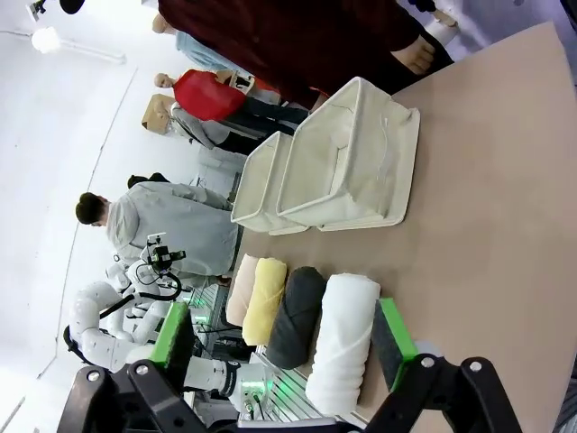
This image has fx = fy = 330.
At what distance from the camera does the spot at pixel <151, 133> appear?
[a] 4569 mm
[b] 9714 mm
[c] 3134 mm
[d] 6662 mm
[a] 4569 mm

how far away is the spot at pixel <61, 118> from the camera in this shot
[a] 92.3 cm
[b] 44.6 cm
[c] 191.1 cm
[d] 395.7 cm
[d] 395.7 cm

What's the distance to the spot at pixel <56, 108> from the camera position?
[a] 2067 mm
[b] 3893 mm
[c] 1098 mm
[b] 3893 mm

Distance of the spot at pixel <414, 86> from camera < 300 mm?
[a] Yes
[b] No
[b] No

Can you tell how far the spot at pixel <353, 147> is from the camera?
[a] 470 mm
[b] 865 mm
[a] 470 mm

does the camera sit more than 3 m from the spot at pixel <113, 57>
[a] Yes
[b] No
[a] Yes

